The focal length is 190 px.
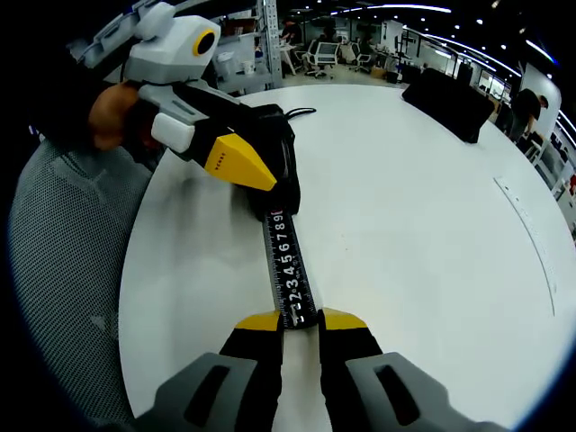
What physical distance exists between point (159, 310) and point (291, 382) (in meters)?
0.13

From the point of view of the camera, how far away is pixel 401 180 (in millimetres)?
197

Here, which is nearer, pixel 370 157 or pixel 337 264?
pixel 337 264

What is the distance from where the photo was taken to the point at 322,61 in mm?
2645

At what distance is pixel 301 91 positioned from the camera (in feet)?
1.32

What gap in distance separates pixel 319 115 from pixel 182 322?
35.4 centimetres

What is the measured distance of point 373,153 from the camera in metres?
0.23

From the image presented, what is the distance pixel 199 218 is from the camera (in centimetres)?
18.3

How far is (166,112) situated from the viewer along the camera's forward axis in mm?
96

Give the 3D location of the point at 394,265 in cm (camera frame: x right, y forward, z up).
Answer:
(8.3, 14.0, -3.7)

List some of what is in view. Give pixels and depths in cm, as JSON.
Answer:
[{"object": "case", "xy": [274, 153], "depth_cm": 13.5}, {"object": "numbered blade", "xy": [286, 265], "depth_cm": 12.9}]

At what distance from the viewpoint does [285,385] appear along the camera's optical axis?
9.4 cm

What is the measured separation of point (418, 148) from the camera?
23.7cm

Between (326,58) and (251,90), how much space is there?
3053 mm

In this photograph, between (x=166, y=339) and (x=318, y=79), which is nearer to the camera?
(x=166, y=339)

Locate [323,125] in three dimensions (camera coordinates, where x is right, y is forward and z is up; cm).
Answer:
(4.7, 27.8, 15.4)

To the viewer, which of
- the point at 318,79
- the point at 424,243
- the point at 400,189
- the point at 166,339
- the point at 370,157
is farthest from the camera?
the point at 318,79

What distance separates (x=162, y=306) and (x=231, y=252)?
86mm
